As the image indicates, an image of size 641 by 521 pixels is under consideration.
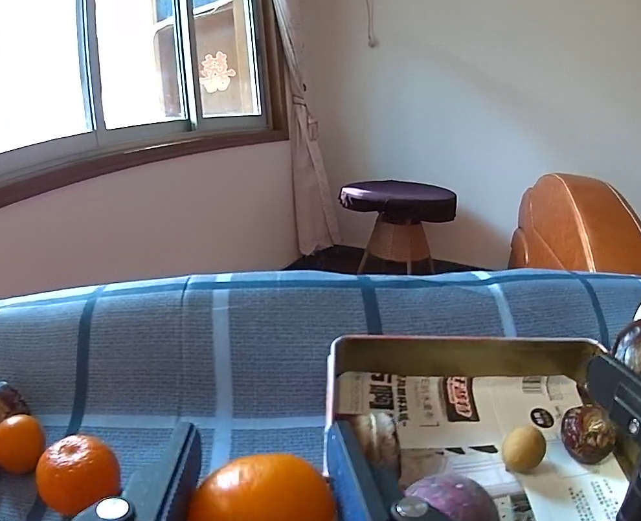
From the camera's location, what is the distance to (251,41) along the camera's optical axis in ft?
6.372

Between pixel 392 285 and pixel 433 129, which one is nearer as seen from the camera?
pixel 392 285

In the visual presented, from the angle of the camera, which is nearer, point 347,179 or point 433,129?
point 433,129

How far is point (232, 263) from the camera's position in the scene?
1.868m

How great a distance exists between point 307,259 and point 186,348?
2214 millimetres

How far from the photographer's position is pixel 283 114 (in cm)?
216.7

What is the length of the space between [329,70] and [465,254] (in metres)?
1.415

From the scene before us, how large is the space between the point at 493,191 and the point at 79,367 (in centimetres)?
237.6

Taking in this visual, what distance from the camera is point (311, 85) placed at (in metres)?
2.367

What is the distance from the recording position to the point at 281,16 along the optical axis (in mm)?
1917

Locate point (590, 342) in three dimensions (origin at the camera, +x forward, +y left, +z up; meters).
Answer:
(0.234, -0.197, -0.047)

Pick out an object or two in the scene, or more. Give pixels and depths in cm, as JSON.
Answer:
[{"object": "tin tray", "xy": [462, 347], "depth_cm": 24.0}, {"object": "orange", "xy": [261, 517], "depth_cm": 7.5}, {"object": "purplish round fruit", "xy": [452, 503], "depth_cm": 11.9}, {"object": "small tan round fruit", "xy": [524, 449], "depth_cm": 17.7}, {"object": "dark wrinkled fruit", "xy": [590, 435], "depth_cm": 18.1}, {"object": "checked blue cloth", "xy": [158, 344], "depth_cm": 25.0}]

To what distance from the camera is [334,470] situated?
98mm

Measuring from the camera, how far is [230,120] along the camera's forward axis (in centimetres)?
186.0

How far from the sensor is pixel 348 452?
9.6cm

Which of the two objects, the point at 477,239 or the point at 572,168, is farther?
the point at 477,239

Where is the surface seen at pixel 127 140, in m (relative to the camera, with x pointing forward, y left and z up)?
(1.298, 0.686, 0.471)

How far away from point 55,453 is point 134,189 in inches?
51.37
